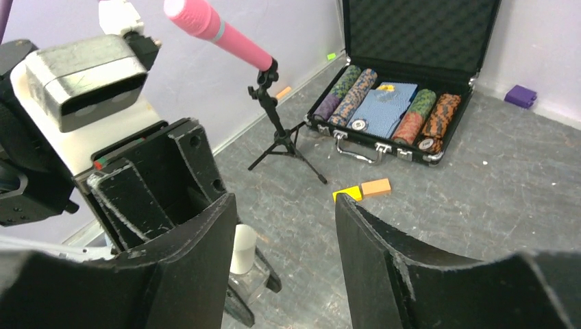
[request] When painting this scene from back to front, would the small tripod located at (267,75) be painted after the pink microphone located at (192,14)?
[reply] No.
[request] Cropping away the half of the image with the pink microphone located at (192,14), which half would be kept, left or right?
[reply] Right.
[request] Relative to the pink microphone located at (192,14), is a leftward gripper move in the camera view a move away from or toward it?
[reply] Toward.
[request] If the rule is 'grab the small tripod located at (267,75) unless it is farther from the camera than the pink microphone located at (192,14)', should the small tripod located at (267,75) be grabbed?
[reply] No.
